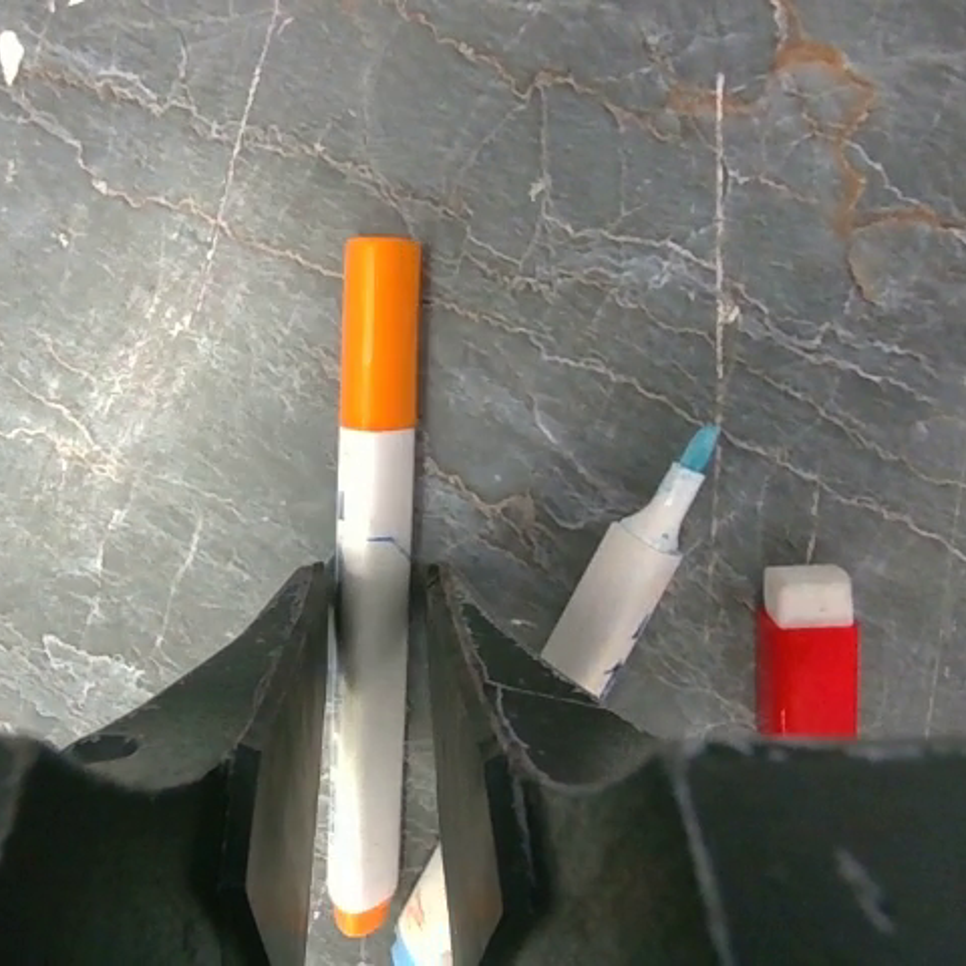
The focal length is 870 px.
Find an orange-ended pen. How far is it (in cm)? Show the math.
Pixel: (381, 260)
Edges: (339, 586), (407, 588)
Size in pixels = sqrt((407 - 339)^2 + (588 - 586)^2) = 68 px
Real size ≈ 1.1 cm
Depth = focal length * real size / size in pixels = 870 * 1.1 / 68 = 14.1 cm
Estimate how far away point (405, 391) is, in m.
0.140
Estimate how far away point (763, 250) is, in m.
0.136
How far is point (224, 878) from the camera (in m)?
0.061
